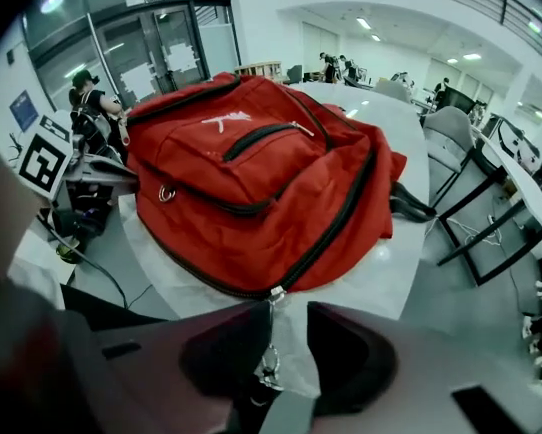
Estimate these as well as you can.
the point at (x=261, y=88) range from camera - 210 millimetres
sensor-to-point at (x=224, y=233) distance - 149 millimetres
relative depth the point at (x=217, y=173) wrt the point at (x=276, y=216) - 21 millimetres
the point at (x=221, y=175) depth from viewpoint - 152 millimetres
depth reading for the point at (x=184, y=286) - 143 millimetres
